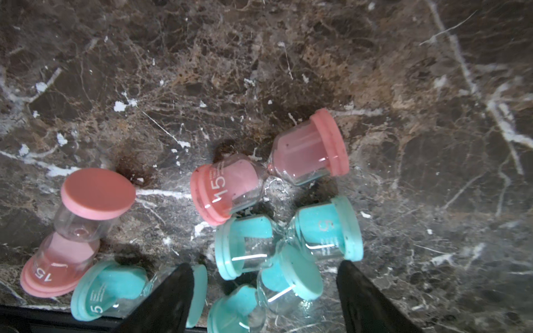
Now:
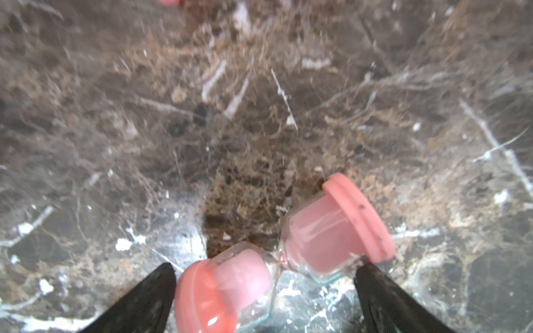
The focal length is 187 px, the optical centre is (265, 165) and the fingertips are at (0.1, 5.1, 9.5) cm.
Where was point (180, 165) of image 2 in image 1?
[163, 34]
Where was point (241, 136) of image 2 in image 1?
[215, 8]
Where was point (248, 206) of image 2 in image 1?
[220, 77]
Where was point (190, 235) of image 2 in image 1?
[173, 101]
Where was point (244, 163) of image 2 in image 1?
[217, 35]
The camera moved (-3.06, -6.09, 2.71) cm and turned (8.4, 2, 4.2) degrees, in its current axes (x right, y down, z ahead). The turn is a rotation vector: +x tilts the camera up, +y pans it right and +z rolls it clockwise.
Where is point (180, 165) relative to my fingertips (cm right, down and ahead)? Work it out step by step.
Same point in image 1: (163, 34)
Lens distortion: small, but non-square pixels can throw off triangulation
Depth ~ 11.4 cm
Right of the camera = (x - centre x) * depth / focal length = (180 - 265) * 11.4 / 187 = -5.2 cm
Down from the camera = (y - centre y) * depth / focal length = (165 - 165) * 11.4 / 187 = 0.0 cm
Offset = (right, down, depth) - fingertips = (-5.2, 0.0, 11.4) - (0.1, 5.1, 9.5) = (-5.3, -5.1, 1.9) cm
Would closing now pinch that exact spot? no
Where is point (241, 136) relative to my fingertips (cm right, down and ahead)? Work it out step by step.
Same point in image 1: (215, 8)
Lens distortion: small, but non-square pixels can throw off triangulation
Depth ~ 11.1 cm
Right of the camera = (x - centre x) * depth / focal length = (241 - 265) * 11.1 / 187 = -1.4 cm
Down from the camera = (y - centre y) * depth / focal length = (136 - 165) * 11.1 / 187 = -1.7 cm
Offset = (right, down, depth) - fingertips = (-1.4, -1.7, 11.1) - (0.1, 5.1, 9.5) = (-1.5, -6.8, 1.6) cm
Would closing now pinch that exact spot? no
